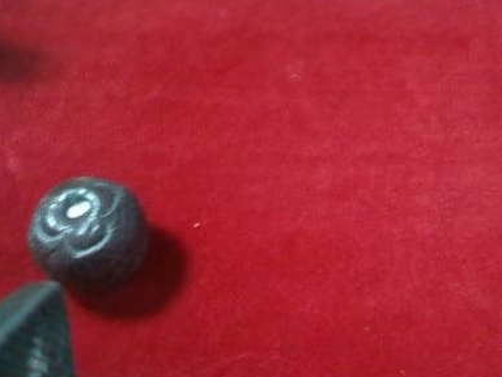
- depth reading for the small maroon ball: 16 in
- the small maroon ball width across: 2 in
